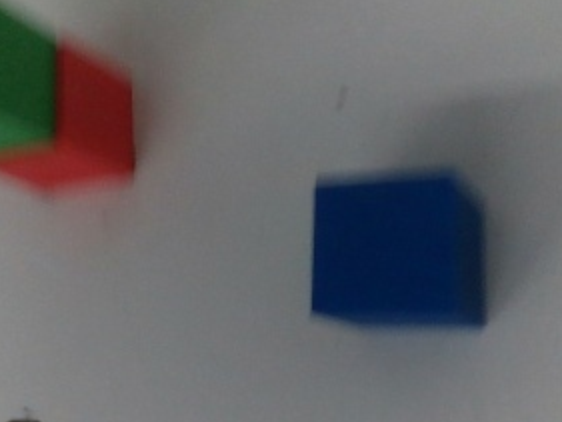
Operator: What's the depth to the surface at (383, 39)? Tell me briefly.
Robot: 14.5 inches from the camera.
Operator: What's the depth to the surface at (251, 341)? Tell me briefly.
Robot: 14.0 inches from the camera.
Operator: What's the depth to the surface at (171, 381)? Tell me briefly.
Robot: 14.3 inches from the camera.
Operator: What's the depth to the surface at (389, 11)? Tell me briefly.
Robot: 14.6 inches from the camera.
